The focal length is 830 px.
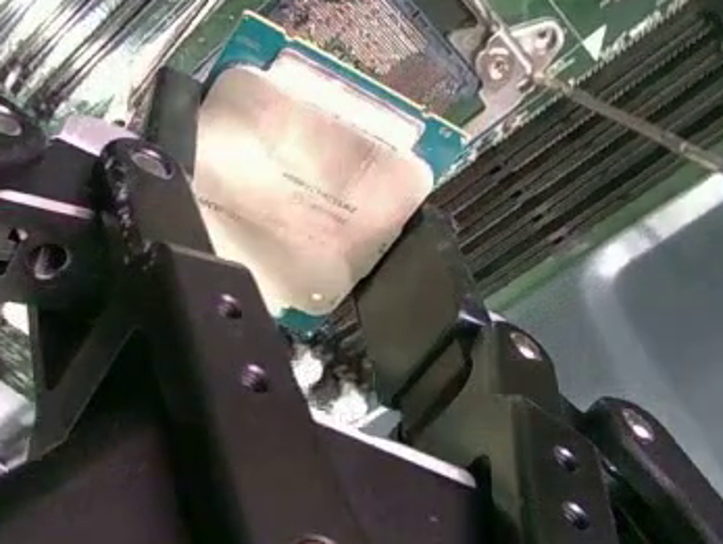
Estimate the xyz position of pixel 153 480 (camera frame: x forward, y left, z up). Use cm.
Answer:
(7.2, 1.8, -1.8)

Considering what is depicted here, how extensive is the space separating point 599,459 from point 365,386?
152 mm

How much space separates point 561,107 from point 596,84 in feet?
0.033

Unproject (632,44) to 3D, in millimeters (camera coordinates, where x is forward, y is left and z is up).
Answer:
(214, -67, 57)

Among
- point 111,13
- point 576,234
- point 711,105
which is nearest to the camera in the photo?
point 111,13

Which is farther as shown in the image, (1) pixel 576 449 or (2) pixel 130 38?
(2) pixel 130 38

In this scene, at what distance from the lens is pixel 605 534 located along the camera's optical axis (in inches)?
3.72

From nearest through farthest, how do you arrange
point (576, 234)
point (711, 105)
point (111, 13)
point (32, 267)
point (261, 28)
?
1. point (32, 267)
2. point (261, 28)
3. point (111, 13)
4. point (711, 105)
5. point (576, 234)

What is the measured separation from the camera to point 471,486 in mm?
99

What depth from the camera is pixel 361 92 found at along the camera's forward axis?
5.62 inches

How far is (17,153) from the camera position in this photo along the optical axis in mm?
98

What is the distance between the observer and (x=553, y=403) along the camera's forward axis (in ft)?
0.401

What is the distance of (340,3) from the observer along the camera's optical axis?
19.4cm

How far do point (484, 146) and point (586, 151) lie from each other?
0.027 meters

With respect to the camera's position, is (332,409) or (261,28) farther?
(332,409)

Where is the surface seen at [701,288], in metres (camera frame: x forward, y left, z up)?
(0.225, -0.086, -0.004)

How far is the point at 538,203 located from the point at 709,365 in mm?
59

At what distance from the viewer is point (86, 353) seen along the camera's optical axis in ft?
0.325

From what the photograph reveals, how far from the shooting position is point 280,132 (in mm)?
141

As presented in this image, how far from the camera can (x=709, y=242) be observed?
0.232 meters

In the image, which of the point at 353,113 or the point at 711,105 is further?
the point at 711,105

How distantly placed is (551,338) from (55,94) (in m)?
0.151
